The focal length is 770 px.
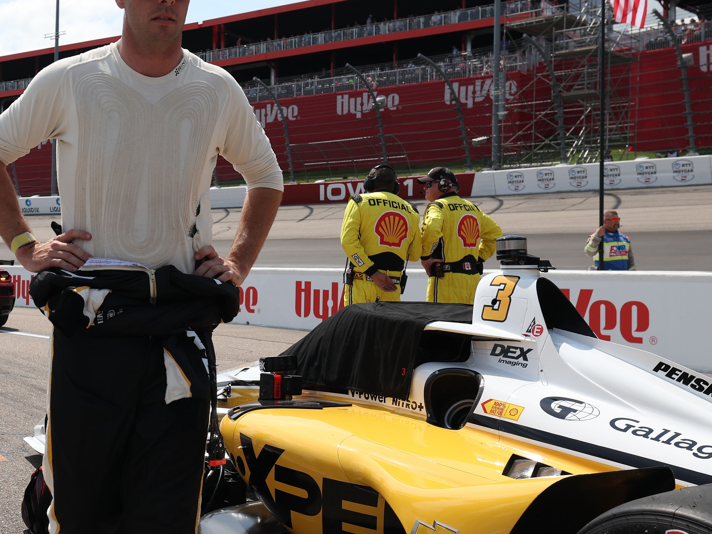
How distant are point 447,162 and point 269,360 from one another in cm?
2086

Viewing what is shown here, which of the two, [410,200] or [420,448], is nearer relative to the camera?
[420,448]

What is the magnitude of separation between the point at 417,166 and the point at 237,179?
7.38 metres

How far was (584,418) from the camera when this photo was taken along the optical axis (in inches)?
102

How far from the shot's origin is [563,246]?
15.5 meters

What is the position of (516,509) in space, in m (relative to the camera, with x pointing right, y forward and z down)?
(0.42, 2.03, 0.64)

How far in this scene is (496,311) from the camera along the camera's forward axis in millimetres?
3124

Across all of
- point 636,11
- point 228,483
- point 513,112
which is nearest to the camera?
point 228,483

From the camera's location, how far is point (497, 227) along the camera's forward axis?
7013 millimetres

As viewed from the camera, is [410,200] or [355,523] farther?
[410,200]

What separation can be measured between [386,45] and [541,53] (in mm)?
19104

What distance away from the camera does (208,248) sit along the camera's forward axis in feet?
6.82

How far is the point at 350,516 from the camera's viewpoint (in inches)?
105

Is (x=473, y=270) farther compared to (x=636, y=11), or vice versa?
(x=636, y=11)

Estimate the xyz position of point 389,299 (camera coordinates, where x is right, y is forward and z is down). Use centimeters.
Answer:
(28, 651, 27)

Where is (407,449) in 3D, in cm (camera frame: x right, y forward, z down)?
(18, 266, 63)

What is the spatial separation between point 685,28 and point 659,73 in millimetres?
1515

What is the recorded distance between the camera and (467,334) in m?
3.11

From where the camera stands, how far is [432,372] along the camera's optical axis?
3106mm

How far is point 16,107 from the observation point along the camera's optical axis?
2.01m

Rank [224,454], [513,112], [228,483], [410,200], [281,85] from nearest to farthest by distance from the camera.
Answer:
[224,454], [228,483], [410,200], [513,112], [281,85]

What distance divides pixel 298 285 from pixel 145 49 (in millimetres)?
9492

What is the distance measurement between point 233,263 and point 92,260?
0.37 m
